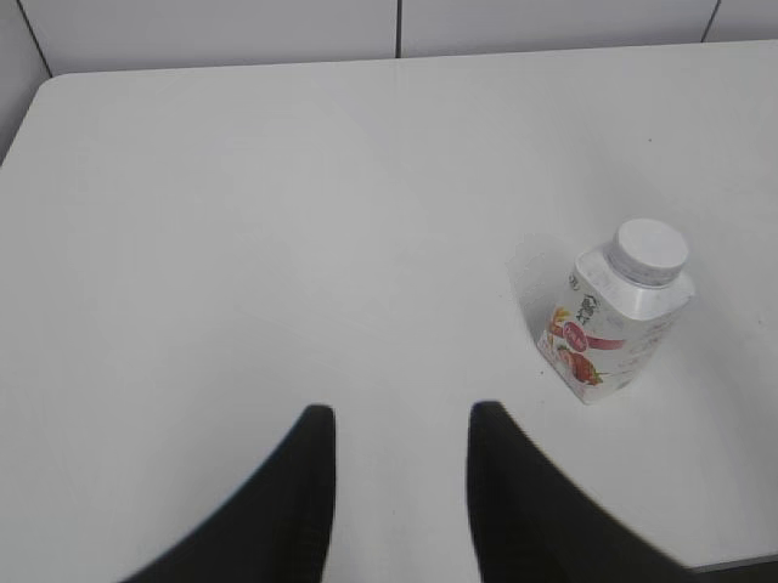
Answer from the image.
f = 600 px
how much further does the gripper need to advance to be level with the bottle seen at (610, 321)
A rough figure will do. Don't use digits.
one hundred ninety-three millimetres

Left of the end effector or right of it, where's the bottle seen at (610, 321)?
right

